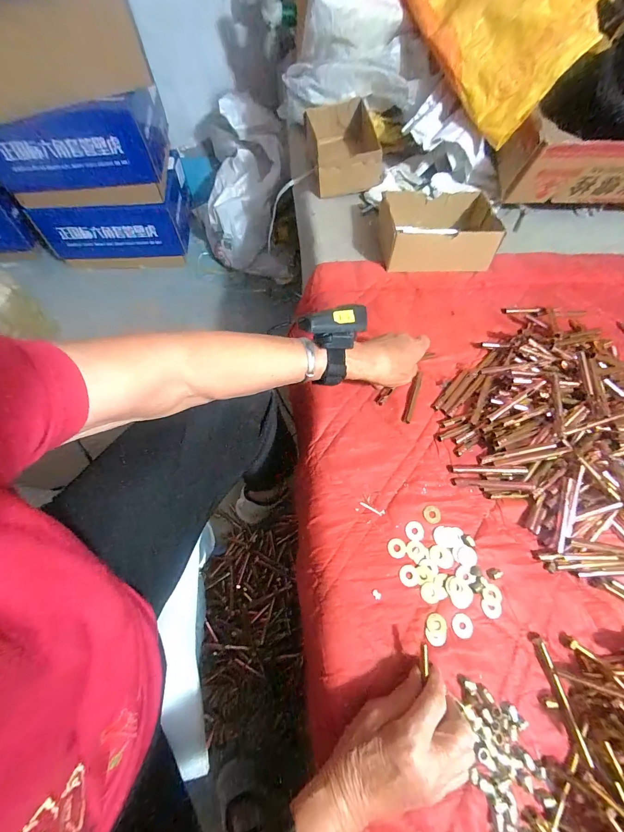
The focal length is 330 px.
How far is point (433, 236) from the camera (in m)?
0.549
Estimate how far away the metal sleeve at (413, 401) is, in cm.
45.8
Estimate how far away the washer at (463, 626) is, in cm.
36.4
